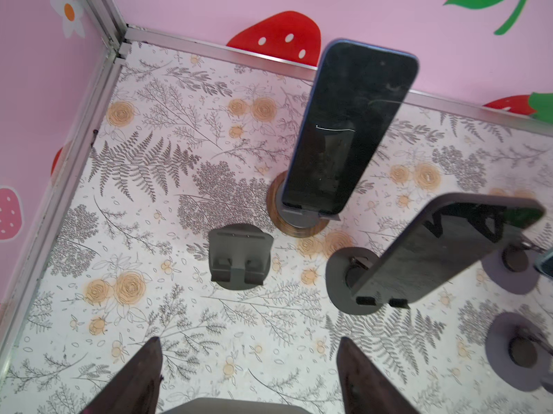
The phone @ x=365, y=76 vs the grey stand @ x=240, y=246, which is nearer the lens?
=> phone
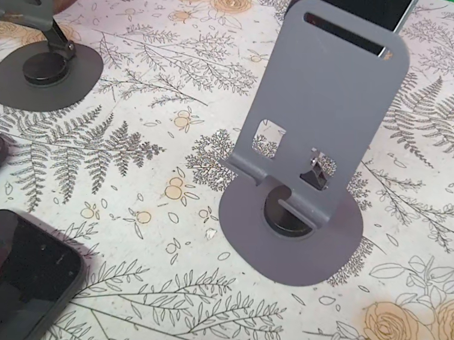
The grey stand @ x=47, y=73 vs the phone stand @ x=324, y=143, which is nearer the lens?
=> phone stand
